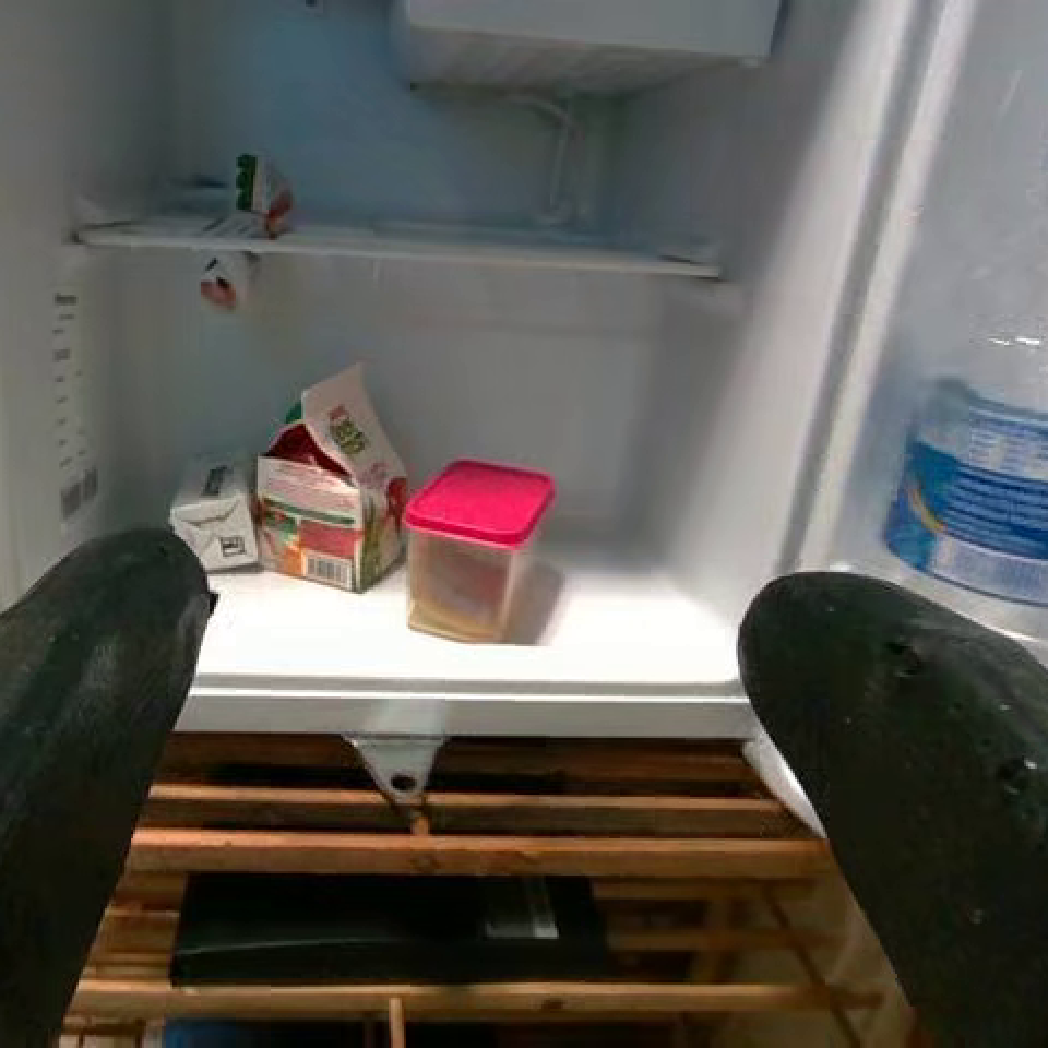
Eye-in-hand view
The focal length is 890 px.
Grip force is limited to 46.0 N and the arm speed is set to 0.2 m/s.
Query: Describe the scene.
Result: The view looks into an open, mostly empty white fridge between two dark gripper fingers. On the lower surface are a small white package, an opened carton and a clear tub with a pink lid, and a shelf above holds another small item. A bottle with a blue label sits in the door at the right, and wooden slats with a black box are visible below.
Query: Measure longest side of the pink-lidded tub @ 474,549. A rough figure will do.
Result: 10cm.
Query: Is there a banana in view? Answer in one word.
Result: No
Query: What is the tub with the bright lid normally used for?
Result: Storing food
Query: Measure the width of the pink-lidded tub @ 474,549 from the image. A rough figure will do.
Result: 6cm.
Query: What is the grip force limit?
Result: The grip force limit is 46.0 N.
